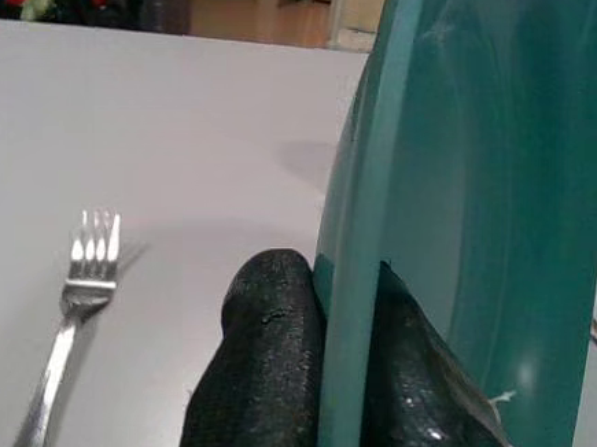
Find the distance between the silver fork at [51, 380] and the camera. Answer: 23.7 cm or so.
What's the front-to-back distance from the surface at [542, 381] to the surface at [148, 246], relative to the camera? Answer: Around 11.3 cm deeper.
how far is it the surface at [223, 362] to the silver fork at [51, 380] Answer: Roughly 20.3 cm.
